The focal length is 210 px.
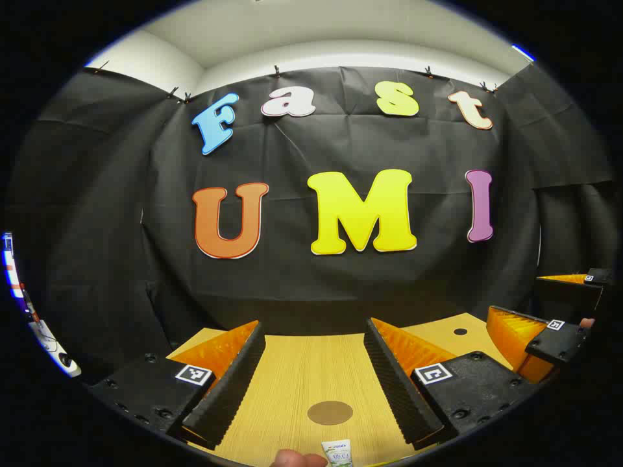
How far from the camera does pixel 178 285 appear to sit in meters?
0.64

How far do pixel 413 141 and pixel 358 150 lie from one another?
24.1 cm

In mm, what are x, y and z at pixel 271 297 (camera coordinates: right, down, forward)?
(-134, 239, 650)

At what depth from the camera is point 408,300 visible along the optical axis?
2.069 feet

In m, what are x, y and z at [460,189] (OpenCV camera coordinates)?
(0.531, -0.185, 0.593)

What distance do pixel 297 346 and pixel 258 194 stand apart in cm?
56.9

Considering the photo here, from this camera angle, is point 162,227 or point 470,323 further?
point 162,227

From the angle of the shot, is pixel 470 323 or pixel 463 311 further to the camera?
pixel 463 311

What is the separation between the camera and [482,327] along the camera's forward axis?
1.506ft

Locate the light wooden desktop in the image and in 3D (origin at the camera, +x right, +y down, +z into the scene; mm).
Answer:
[302,376], at (-27, 390, 389)

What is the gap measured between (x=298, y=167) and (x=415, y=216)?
442 millimetres

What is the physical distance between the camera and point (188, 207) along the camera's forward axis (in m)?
0.67

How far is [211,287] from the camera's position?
65.5 centimetres

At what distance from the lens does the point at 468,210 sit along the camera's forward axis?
0.58 metres

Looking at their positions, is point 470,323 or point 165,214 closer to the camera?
point 470,323

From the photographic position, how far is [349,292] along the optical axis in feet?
2.11

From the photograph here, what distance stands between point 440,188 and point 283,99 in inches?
29.15

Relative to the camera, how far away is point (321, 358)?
473mm
